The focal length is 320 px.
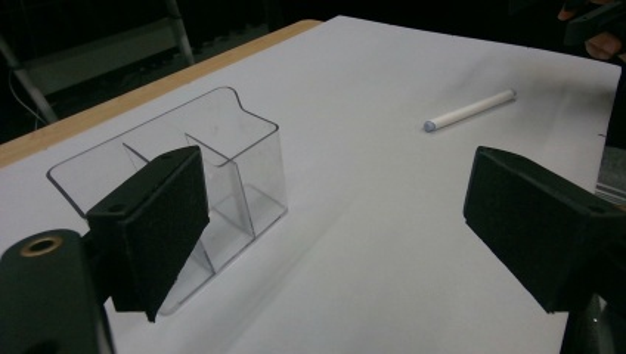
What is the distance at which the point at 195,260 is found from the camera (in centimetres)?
22.4

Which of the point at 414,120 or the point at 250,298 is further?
the point at 414,120

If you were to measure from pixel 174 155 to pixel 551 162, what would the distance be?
358 mm

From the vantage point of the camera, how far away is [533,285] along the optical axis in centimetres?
7.8

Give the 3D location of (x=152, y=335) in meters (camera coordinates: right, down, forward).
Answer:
(-0.105, 0.104, 0.209)

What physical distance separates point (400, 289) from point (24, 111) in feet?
6.330

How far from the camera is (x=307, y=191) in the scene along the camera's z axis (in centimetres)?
30.5

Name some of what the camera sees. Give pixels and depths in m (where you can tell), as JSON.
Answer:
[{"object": "white pen-like stick", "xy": [470, 109], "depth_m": 0.383}, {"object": "white worktop", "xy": [369, 244], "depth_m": 0.256}, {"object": "clear plastic organiser box", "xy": [222, 158]}]

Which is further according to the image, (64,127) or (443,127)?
(64,127)

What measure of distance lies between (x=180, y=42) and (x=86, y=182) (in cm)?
190.0

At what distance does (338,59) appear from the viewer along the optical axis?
1.762ft

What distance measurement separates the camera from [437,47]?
556mm

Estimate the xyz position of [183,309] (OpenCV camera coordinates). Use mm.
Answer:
(-90, 92, 222)

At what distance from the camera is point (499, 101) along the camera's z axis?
0.398m

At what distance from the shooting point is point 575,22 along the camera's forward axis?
27.8 cm

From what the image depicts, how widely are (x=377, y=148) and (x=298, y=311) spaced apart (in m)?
0.197

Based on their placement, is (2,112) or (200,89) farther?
(2,112)

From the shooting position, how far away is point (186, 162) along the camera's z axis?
0.087 m
